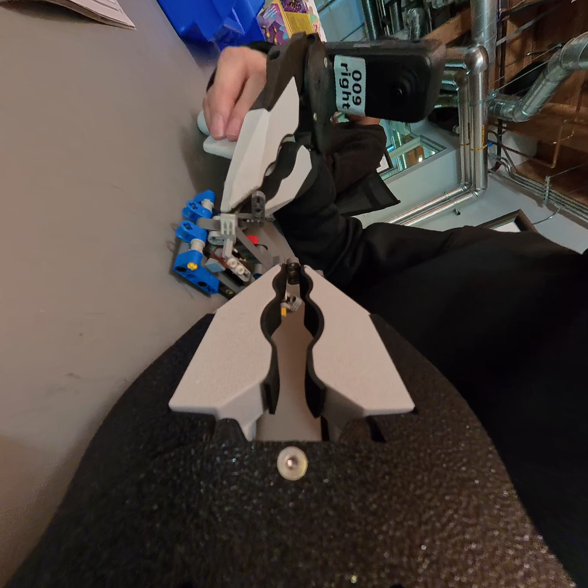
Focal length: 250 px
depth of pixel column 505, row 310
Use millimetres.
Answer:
252mm
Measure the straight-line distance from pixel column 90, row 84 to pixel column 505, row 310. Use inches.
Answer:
14.6in
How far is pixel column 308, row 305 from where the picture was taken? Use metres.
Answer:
0.103m
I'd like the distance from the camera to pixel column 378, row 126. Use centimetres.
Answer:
98.5cm
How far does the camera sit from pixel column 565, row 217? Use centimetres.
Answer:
272.0cm
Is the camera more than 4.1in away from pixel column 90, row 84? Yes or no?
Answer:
Yes
